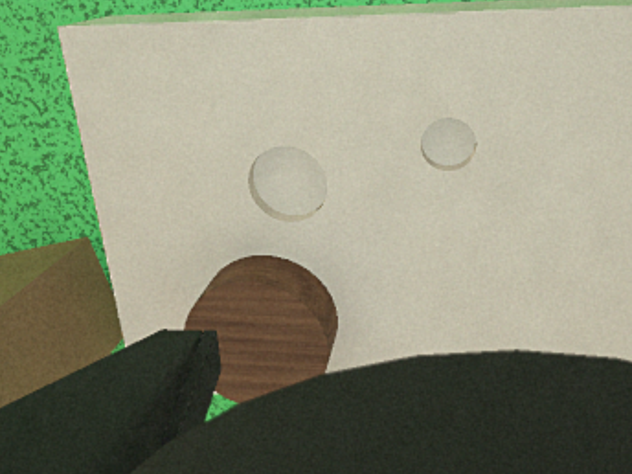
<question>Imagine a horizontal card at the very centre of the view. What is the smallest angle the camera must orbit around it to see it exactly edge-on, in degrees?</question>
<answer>63</answer>
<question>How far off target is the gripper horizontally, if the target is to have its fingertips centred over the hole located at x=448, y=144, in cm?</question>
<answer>2.1</answer>
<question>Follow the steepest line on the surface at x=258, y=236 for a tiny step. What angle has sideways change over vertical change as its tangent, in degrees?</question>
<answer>90</answer>
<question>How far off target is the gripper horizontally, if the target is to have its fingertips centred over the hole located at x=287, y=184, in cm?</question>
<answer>3.8</answer>
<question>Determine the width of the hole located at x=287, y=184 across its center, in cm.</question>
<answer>2.0</answer>
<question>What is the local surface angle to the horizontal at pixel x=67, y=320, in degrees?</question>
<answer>90</answer>
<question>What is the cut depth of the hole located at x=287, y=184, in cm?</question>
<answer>0.4</answer>
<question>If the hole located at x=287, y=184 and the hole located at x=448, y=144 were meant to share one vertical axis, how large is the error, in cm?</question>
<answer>4.0</answer>
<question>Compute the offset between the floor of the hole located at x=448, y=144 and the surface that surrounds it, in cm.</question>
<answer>0.4</answer>
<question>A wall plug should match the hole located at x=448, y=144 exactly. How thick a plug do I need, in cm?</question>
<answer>1.3</answer>
